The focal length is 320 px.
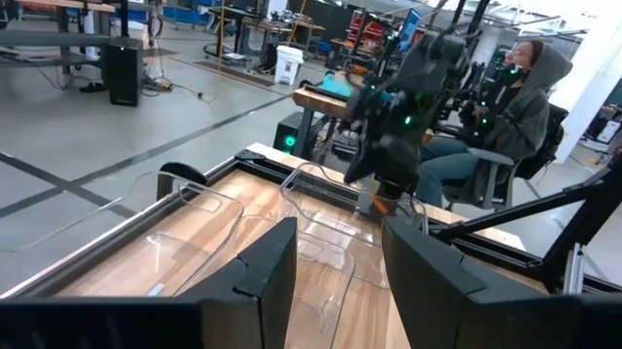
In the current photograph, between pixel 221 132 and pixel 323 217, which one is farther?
pixel 221 132

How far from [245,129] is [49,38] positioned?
199.4 cm

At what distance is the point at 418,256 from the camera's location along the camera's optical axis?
0.251 feet

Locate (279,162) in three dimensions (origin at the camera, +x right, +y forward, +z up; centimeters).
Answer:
(-8.2, 83.1, 3.2)

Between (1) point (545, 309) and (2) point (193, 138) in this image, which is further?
(2) point (193, 138)

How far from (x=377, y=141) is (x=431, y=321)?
1.416ft

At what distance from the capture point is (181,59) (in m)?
5.422

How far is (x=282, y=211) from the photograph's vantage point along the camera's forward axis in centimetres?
66.6

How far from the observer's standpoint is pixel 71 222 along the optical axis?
1.714m

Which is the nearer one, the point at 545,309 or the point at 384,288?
the point at 545,309

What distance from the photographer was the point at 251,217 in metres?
0.621

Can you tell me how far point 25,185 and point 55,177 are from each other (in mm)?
155

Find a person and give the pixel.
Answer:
(516, 96)

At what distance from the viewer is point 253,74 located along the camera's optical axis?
227.37 inches

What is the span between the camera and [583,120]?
4313 mm

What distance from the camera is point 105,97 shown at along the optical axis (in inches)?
133.43

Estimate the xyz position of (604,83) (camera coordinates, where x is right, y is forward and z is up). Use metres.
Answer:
(3.855, 4.088, 1.198)

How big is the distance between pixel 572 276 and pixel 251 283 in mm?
753
